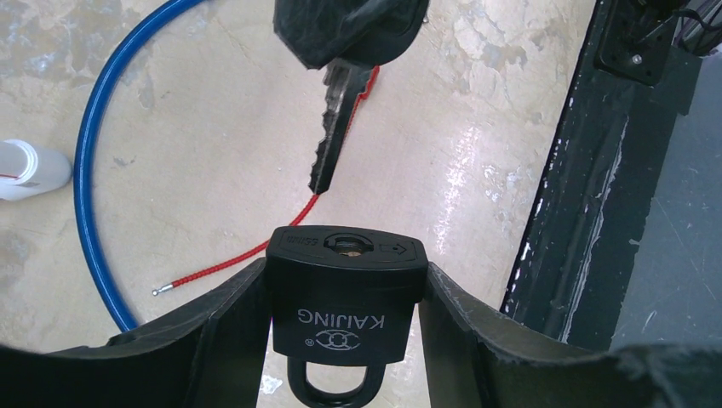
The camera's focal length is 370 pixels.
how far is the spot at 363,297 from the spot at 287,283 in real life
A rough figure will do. 1 inch.
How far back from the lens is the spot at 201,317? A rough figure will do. 3 inches.
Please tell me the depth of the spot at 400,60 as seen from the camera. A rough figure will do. 14 inches.
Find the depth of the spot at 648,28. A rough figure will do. 14 inches.
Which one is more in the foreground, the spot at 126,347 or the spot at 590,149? The spot at 126,347.
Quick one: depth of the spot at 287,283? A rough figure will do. 5 inches.
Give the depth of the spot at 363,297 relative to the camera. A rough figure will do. 5 inches.
